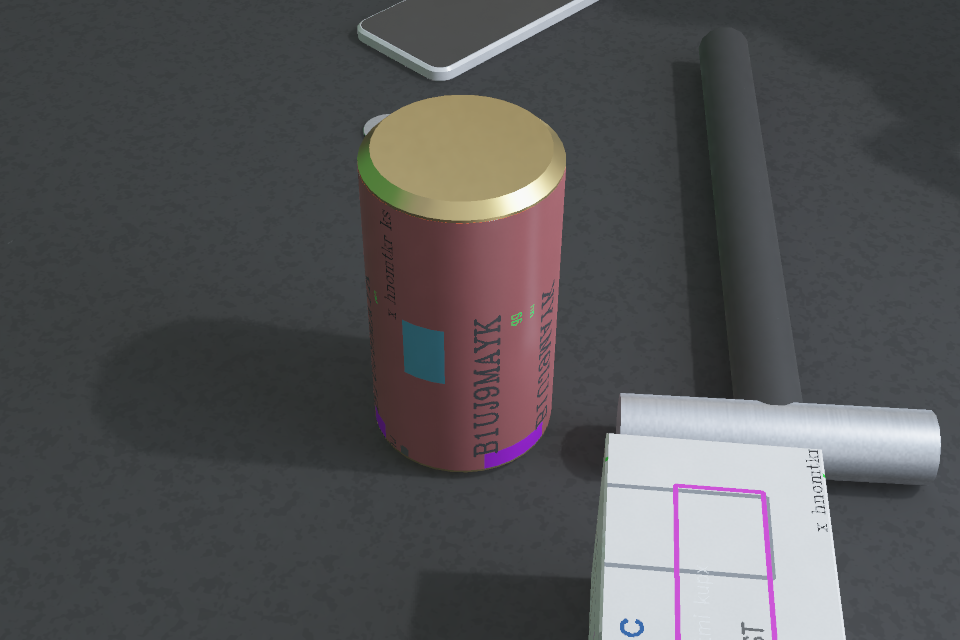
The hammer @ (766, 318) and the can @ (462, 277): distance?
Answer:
0.146 metres
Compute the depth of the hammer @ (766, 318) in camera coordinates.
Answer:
0.491 metres
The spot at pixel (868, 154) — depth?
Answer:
0.614 metres
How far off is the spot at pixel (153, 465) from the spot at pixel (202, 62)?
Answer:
0.276 metres
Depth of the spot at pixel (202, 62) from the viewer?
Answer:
0.671 metres
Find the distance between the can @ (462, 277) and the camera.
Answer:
0.400 metres
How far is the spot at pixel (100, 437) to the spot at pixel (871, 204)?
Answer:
0.348 metres
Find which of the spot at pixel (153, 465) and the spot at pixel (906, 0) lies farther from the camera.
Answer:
The spot at pixel (906, 0)
